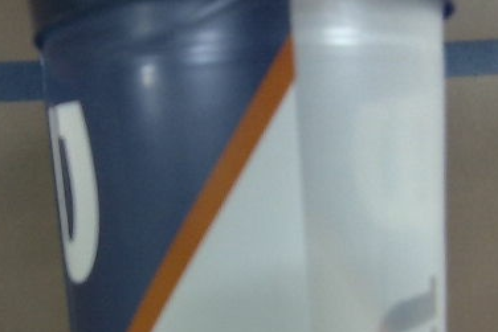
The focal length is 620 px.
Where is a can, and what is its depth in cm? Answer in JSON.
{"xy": [233, 323], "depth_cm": 9.0}
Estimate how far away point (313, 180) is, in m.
0.089
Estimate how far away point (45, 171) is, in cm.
15.6
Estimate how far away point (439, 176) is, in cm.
11.0
